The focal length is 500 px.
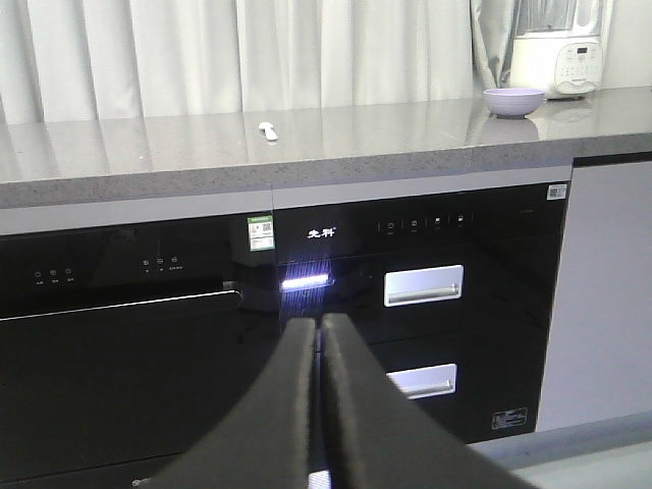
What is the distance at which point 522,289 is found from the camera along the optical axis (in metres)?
1.07

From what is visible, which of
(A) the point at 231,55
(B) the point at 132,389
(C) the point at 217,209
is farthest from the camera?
(A) the point at 231,55

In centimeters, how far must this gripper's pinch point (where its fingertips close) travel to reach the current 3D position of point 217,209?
79.0

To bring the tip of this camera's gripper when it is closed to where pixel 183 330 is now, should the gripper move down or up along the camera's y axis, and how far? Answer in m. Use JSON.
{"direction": "down", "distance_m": 0.170}

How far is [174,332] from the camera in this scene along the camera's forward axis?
0.95 meters

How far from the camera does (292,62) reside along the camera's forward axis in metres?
1.43

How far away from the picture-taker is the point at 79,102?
1.38 m

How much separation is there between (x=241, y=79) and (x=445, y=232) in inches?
29.84

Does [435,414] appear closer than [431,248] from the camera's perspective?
No

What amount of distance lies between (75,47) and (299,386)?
1.48m

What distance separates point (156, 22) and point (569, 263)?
3.806 ft

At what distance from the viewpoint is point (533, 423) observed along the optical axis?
1.22m

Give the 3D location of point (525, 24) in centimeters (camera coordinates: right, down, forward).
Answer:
(61.0, -58.0, 149.4)

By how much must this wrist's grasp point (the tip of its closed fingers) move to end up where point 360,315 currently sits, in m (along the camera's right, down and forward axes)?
(0.090, 0.154, 0.902)

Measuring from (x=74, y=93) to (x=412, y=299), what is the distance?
103.5cm

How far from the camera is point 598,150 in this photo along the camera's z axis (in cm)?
97.2

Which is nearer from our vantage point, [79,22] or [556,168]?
[556,168]

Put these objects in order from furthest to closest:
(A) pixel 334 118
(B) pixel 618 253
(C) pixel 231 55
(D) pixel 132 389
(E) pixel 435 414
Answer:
1. (C) pixel 231 55
2. (A) pixel 334 118
3. (E) pixel 435 414
4. (B) pixel 618 253
5. (D) pixel 132 389

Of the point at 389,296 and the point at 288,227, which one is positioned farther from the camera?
the point at 389,296

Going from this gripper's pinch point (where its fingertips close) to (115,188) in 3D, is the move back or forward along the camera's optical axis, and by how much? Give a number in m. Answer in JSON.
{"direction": "forward", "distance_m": 0.716}

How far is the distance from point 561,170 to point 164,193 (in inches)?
29.24

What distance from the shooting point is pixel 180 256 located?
908mm

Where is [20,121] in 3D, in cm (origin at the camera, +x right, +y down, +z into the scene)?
(-78.8, -27.3, 137.0)

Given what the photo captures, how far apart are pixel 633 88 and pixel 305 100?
104.0cm

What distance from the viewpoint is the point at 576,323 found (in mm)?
1131

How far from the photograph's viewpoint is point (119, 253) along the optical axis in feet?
2.90

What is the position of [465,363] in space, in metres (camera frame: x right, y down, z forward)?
(0.326, 0.305, 1.117)
